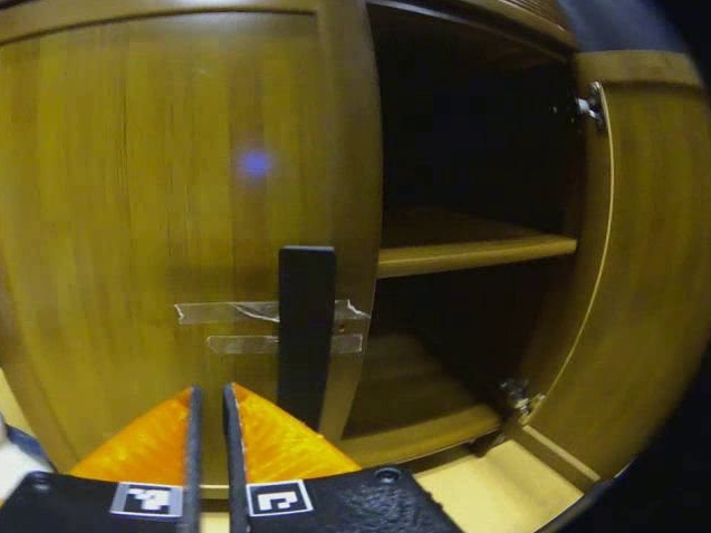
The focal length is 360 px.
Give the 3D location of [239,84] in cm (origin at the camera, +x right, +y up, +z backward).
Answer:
(-5.4, 10.9, -15.8)

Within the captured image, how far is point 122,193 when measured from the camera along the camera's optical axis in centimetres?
15.2

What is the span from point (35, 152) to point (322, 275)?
17.7cm

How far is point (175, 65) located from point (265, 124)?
0.06 meters

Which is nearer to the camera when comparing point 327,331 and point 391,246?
point 327,331

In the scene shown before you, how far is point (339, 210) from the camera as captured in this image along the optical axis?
0.21 metres

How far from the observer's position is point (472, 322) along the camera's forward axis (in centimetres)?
51.6

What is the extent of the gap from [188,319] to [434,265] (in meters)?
0.17

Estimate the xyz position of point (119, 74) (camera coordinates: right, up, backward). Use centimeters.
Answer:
(-11.1, 11.4, -12.7)

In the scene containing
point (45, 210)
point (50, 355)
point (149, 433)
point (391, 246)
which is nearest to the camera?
point (149, 433)

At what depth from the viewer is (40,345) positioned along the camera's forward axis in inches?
6.23

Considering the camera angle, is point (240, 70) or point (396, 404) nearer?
point (240, 70)

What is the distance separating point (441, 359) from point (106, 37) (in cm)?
60.5

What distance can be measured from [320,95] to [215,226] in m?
0.10

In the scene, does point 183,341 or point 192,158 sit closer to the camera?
point 192,158

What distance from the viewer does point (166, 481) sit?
68mm

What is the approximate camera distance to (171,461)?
7.8 cm

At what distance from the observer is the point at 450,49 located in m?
0.28

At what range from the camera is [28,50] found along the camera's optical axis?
93 mm

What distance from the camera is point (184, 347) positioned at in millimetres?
202

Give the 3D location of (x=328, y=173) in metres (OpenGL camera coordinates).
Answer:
(-0.013, 0.059, -0.196)

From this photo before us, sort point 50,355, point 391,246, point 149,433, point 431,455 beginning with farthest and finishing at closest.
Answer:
1. point 431,455
2. point 391,246
3. point 50,355
4. point 149,433

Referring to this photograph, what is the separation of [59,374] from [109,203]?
14.6cm
